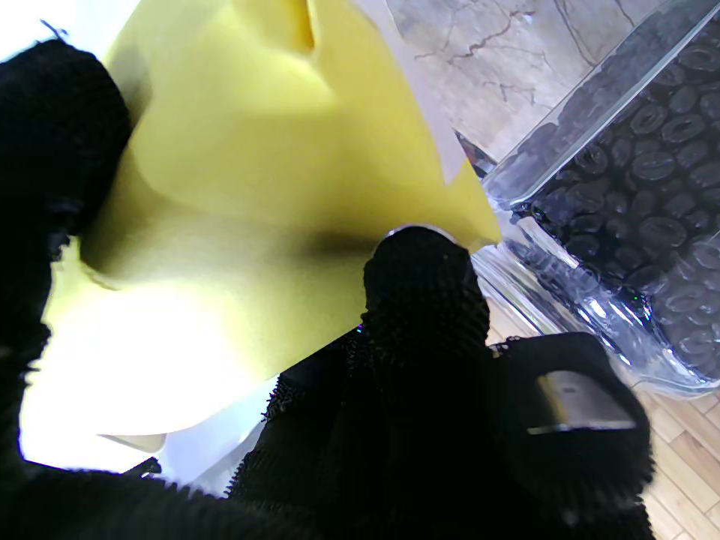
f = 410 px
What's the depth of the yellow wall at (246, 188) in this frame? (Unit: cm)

10.9 cm

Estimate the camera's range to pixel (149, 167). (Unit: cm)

10.4 cm

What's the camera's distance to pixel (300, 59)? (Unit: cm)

9.2 cm

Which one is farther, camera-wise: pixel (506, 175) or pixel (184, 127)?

pixel (506, 175)

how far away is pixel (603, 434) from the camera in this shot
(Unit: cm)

7.2 cm

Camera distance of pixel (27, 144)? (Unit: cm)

8.7 cm

